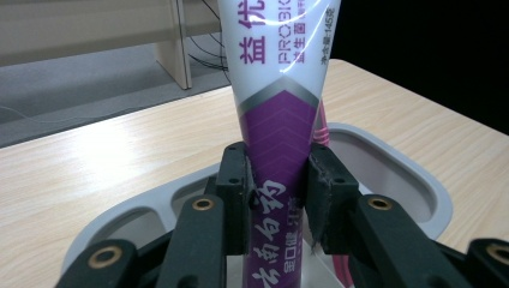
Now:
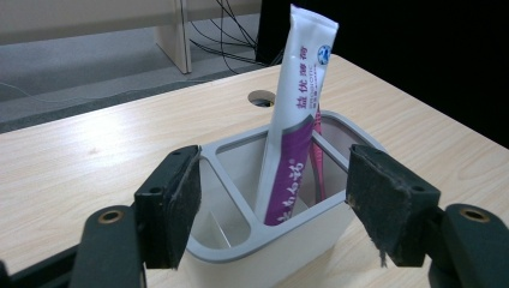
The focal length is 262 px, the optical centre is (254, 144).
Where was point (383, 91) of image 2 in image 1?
[400, 98]
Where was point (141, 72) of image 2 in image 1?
[140, 89]
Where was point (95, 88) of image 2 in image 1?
[93, 107]
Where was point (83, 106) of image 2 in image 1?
[81, 126]
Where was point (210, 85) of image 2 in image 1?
[200, 98]
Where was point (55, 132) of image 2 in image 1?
[7, 160]
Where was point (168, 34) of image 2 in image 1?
[167, 50]
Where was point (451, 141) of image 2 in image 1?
[491, 153]
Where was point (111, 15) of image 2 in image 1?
[107, 32]
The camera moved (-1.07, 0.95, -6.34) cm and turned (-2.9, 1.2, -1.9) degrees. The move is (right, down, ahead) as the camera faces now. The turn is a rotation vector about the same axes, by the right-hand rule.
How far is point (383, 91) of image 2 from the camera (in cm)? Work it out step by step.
Match in image 1: (400, 98)
Lens distortion: small
Corrected for the turn = (400, 98) rotated by (2.9, -1.2, 1.9) degrees = (396, 90)
Shift in x = 396 − 383 = 13 px
Pixels from centre = 396 − 254 = 142 px
Depth = (focal length × move right − pixels from centre × move ahead) / shift = (262 × (-1.07) − 142 × (-6.34)) / 13 = (-280.34 − (-900.28)) / 13 = 619.94 / 13 = 47.7 cm
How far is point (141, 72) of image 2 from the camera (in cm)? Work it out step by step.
Match in image 1: (140, 89)
Lens distortion: small
Corrected for the turn = (140, 89) rotated by (2.9, -1.2, 1.9) degrees = (134, 70)
Shift in x = 134 − 141 = -7 px, too small to triangulate
Depth ≈ 167.0 cm
